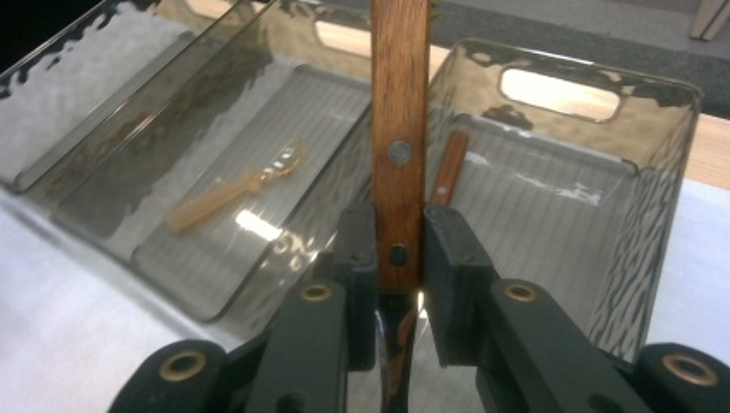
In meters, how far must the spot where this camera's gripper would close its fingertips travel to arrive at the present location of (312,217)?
0.133

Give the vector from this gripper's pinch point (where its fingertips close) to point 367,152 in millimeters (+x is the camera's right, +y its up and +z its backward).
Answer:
(-7, 47, -166)

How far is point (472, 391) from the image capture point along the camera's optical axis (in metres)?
0.224

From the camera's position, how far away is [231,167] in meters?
0.343

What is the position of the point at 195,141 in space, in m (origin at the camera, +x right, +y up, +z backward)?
(-0.148, 0.057, -0.327)

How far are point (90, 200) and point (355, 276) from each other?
0.275m

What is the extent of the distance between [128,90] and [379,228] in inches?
18.02

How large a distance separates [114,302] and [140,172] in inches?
4.06

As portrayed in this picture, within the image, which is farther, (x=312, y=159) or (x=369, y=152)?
(x=312, y=159)

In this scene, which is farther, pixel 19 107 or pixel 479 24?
pixel 479 24

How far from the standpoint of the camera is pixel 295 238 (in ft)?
0.753

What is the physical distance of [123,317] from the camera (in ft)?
0.927

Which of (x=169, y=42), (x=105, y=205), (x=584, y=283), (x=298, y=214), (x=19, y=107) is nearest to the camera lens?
(x=298, y=214)

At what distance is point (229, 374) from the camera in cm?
5.9

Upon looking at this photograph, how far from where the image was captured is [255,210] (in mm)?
314

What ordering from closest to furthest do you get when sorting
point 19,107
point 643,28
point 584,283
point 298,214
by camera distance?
point 298,214 < point 584,283 < point 19,107 < point 643,28

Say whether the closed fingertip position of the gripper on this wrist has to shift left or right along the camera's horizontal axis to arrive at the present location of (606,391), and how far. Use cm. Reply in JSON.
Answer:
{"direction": "right", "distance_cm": 2.1}

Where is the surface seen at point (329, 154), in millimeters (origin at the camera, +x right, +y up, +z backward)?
(-31, 47, -335)

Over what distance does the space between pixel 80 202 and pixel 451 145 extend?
27.8cm

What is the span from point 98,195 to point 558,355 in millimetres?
308

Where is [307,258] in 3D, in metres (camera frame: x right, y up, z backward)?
(-0.039, -0.036, -0.255)

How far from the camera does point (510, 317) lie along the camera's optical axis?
61 mm

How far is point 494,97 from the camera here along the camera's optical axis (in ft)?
1.015

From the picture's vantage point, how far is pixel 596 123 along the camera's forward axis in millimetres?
275

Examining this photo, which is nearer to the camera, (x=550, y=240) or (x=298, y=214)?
(x=298, y=214)

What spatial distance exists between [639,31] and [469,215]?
153.0 centimetres

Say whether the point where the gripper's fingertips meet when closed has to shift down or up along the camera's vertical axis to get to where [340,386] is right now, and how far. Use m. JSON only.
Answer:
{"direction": "down", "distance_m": 0.017}
